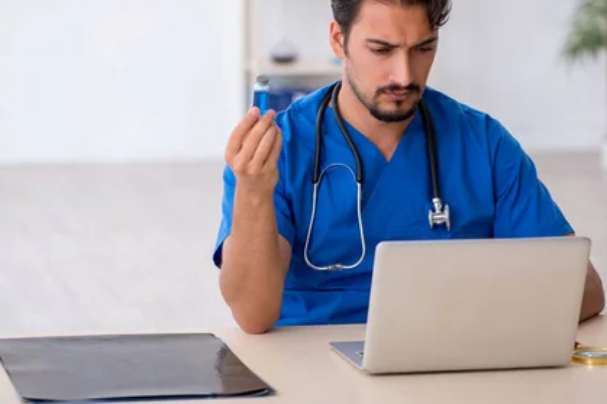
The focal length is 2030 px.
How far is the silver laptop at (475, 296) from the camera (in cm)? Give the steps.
Edges: (330, 344), (575, 337)
Actual size ≈ 34.3 cm
Size in pixels = √((575 − 330)² + (344 − 337)²) = 245 px
Distance from the camera = focal length × actual size ÷ size in pixels = 2030 × 34.3 ÷ 245 = 284.2 cm
